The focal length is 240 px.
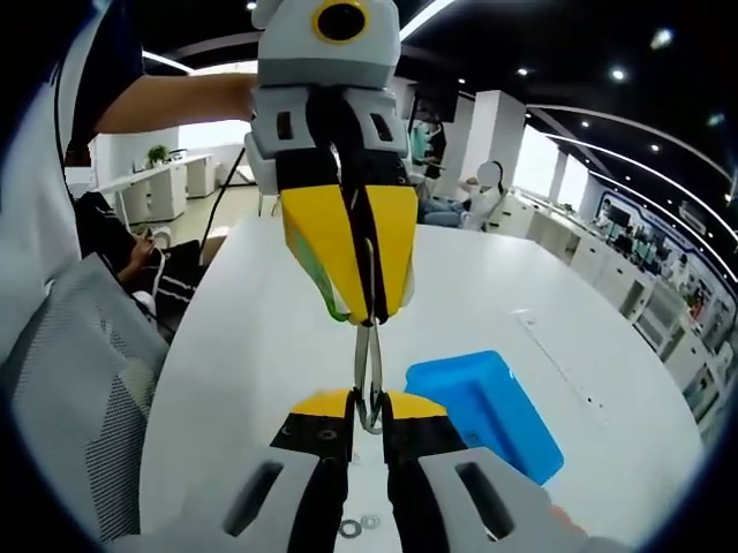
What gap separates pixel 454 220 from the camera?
1.949m

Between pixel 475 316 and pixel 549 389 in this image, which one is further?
pixel 475 316

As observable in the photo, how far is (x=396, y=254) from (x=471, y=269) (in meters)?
0.525

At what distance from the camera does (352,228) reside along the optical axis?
79mm

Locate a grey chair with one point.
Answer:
[81,393]

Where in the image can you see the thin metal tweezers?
(367, 358)

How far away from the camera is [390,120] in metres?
0.106

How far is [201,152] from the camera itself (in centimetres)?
297.6

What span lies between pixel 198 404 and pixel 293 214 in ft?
0.795

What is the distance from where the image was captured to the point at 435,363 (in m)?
0.230

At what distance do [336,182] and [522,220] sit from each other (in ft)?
10.321

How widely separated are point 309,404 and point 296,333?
23.0 centimetres

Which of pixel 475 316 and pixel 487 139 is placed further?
pixel 487 139

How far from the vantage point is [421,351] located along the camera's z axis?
0.310 m

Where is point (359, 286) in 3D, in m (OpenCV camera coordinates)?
(-0.004, 0.002, 0.074)

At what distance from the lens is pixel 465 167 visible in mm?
3654

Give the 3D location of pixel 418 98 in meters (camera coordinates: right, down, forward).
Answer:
(0.350, -1.363, 1.423)

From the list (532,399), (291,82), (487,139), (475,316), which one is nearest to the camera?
(291,82)

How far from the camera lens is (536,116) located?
117.09 inches
